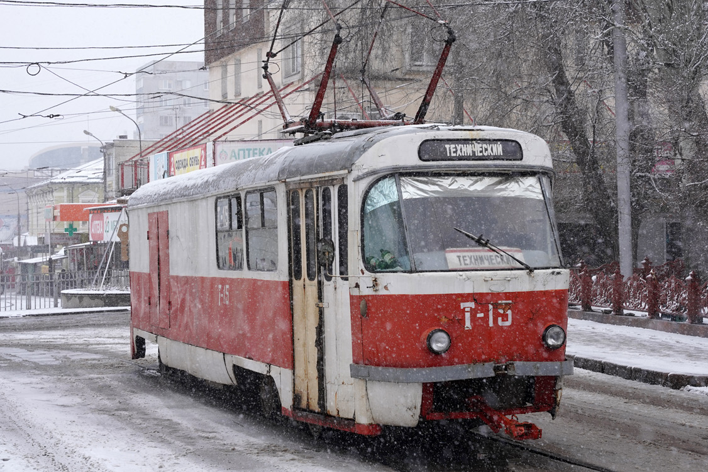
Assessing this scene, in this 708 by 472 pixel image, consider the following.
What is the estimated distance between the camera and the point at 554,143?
27.0 meters

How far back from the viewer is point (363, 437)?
10.2 metres

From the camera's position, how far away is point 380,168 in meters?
8.59

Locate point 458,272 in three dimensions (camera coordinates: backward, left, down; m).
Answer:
(-8.35, -0.84, 0.29)

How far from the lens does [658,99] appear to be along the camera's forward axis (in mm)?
22540

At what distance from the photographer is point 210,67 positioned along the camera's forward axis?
160 feet

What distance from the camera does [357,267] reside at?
860cm

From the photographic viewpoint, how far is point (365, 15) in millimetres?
25140

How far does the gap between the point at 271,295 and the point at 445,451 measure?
89.2 inches

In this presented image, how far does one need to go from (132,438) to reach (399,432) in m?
2.56

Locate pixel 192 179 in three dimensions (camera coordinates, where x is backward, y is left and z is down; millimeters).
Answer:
(-12903, 2011, -702)

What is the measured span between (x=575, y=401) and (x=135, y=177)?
30289 millimetres

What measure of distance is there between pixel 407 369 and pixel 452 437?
2.00 meters

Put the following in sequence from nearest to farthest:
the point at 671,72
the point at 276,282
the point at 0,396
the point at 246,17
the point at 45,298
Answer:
the point at 276,282, the point at 0,396, the point at 671,72, the point at 45,298, the point at 246,17

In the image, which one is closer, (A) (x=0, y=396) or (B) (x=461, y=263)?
(B) (x=461, y=263)

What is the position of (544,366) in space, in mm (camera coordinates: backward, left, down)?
(-8500, -1551, 1063)

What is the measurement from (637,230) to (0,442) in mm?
20307

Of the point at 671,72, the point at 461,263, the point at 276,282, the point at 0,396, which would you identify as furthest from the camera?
the point at 671,72

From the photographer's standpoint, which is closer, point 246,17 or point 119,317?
point 119,317

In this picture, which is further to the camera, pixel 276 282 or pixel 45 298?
pixel 45 298

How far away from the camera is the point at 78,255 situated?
2103 inches

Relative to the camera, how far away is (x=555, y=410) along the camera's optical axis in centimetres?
884

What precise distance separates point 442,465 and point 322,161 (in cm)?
282
